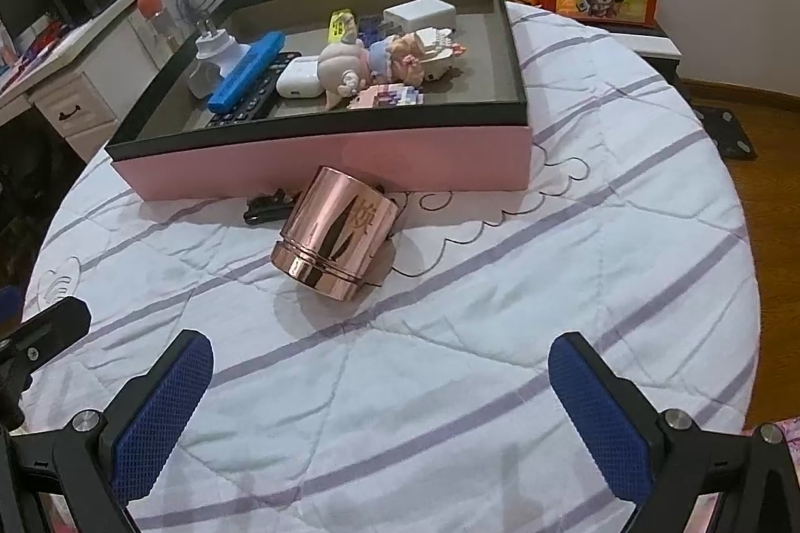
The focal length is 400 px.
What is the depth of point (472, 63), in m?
0.285
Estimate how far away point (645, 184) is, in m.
0.192
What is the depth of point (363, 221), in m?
0.179
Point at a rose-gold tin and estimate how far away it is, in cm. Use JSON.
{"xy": [333, 235], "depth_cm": 17.6}
